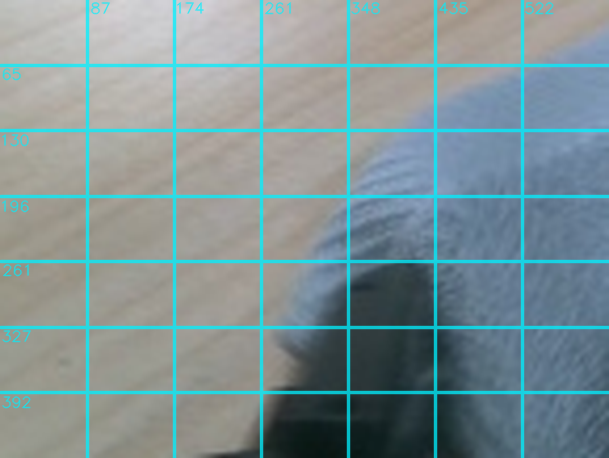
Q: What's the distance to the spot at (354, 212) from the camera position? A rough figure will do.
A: The camera is 4 inches from the spot at (354, 212).
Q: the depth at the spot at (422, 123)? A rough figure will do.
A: 5 inches from the camera.
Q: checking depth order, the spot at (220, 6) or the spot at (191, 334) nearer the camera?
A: The spot at (191, 334) is nearer.
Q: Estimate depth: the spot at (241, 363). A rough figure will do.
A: Depth: 5 inches.
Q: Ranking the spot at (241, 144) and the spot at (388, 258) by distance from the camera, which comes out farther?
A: The spot at (241, 144) is further away.
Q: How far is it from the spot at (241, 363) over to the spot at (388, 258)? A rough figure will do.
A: Looks like 1 inch.
